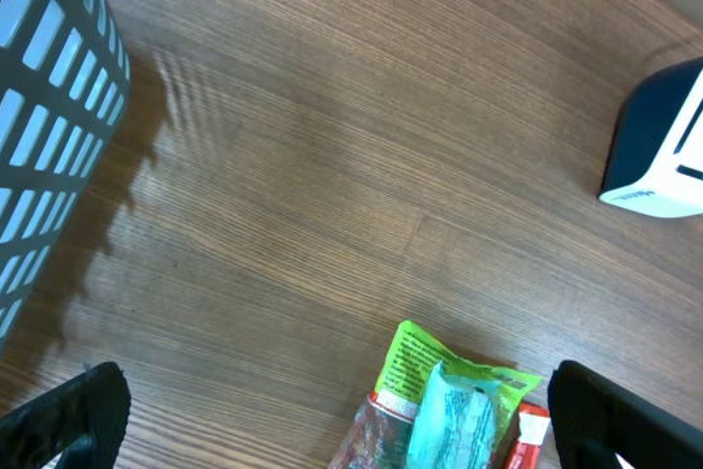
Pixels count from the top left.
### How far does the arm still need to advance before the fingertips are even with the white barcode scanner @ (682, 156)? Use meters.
Approx. 0.247m

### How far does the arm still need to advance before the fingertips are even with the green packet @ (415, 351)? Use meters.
Approx. 0.191m

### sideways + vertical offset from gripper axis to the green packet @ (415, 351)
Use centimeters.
Right: 5.9cm, down: 15.8cm

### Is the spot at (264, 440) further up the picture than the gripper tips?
No

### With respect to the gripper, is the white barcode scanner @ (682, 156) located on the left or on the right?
Right

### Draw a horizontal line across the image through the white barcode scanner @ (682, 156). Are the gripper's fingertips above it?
No

